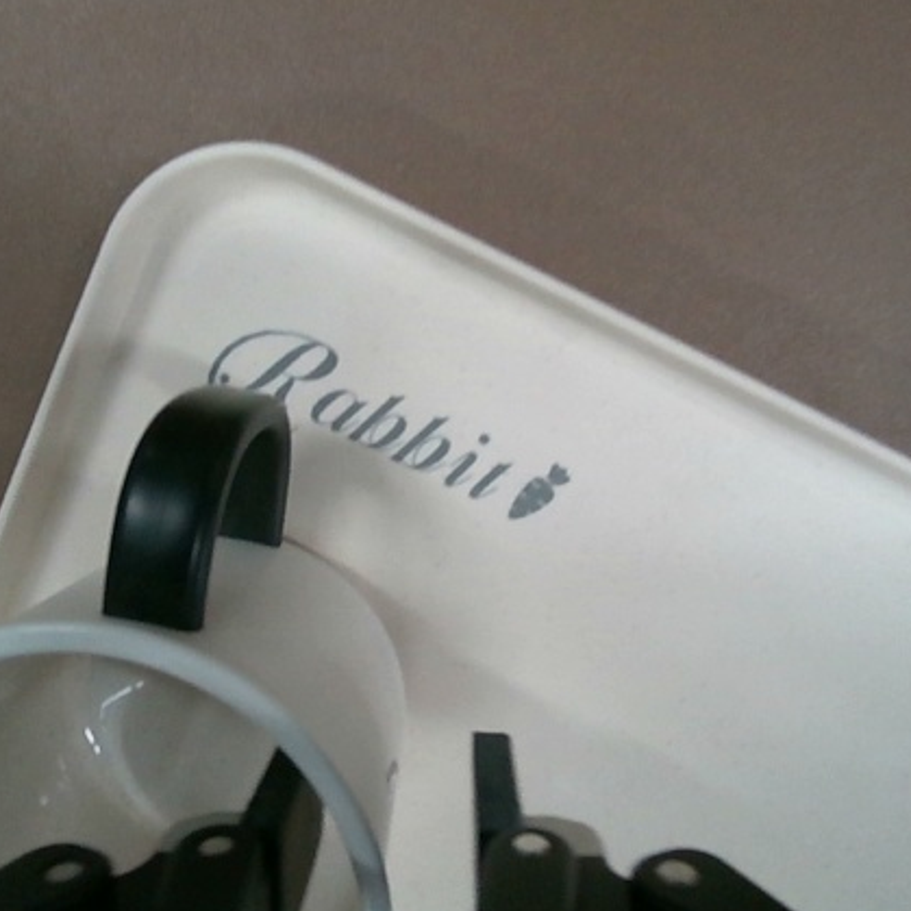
From the current fingertip position, the cream tray seen at (788, 614) is reached by moving four inches right, one inch up and two inches forward.
In this image, the depth of the white cup seen at (342, 649) is roughly six inches.
